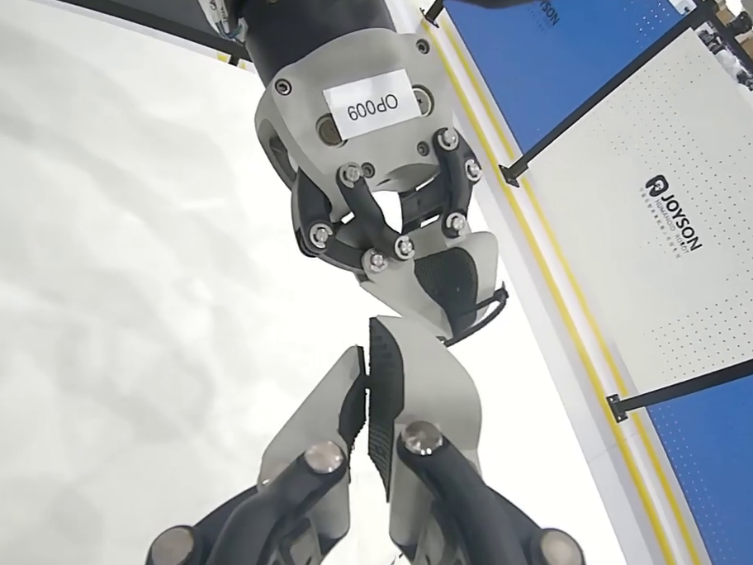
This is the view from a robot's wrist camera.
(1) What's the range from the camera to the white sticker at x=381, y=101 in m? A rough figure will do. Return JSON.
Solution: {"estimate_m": 0.15}
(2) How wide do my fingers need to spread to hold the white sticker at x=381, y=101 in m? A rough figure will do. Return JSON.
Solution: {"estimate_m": 0.02}
